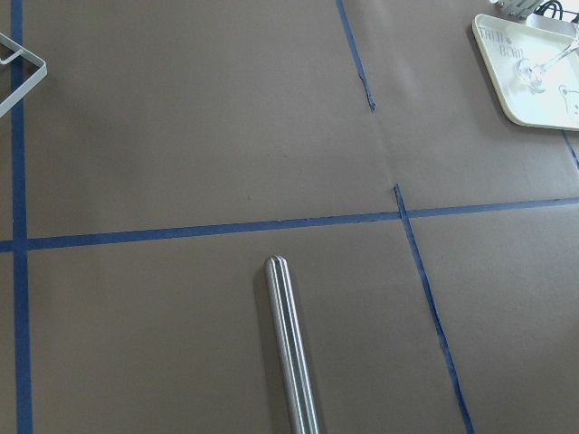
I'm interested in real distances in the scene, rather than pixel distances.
Prompt: Pixel (x=80, y=395) and pixel (x=358, y=255): distance?
Response: I'd say 296mm.

Prompt: Depth of pixel (x=80, y=395) from the viewer?
Response: Looks like 325mm.

Prompt: So is pixel (x=112, y=26) further from the camera than 200mm, would you say? Write 1 for yes and 0 for no.
Response: 1

Prompt: What's the camera depth reading for pixel (x=404, y=224)?
Response: Roughly 511mm from the viewpoint.

Prompt: In this photo, does pixel (x=516, y=112) lie less than 360mm from the point the shot was taken from? Write 1 for yes and 0 for no.
Response: 0

Prompt: Camera-to-pixel (x=358, y=255) range?
Response: Depth: 471mm.

Prompt: Any idea how far pixel (x=404, y=224) is from pixel (x=516, y=112)?
Response: About 340mm apart.

Prompt: please estimate depth for pixel (x=360, y=186)
Response: It's 505mm away.

